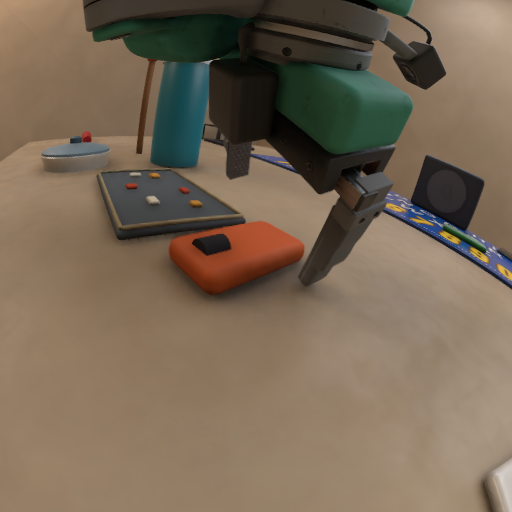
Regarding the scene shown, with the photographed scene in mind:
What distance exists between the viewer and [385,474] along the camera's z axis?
0.067m

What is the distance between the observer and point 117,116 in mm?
1567

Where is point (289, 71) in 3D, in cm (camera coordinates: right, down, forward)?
(1.3, -7.4, 8.3)

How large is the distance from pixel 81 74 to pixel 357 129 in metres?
2.142

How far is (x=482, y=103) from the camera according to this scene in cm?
88.2

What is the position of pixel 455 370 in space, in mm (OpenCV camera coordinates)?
(136, 78, 124)

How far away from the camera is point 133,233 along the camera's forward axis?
0.188m

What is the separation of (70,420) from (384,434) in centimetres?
13.2

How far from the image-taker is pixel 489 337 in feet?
0.530

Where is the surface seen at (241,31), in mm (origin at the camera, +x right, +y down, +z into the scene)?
(-6, -92, 75)

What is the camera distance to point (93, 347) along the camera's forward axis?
0.098 metres

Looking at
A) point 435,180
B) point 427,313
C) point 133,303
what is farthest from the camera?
point 435,180

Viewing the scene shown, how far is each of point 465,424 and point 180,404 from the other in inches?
6.01

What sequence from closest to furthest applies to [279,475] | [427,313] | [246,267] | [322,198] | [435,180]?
[279,475]
[246,267]
[427,313]
[322,198]
[435,180]

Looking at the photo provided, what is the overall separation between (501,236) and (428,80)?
158.4 cm

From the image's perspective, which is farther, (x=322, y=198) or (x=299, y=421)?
(x=322, y=198)

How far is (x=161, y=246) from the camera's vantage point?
191 millimetres

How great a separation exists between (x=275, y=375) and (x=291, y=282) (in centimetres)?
8.4

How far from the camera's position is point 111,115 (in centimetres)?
153.2

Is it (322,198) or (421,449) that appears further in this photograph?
(322,198)

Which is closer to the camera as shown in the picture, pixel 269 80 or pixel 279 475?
pixel 279 475

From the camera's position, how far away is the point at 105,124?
1.541 m

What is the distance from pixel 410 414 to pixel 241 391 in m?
0.088
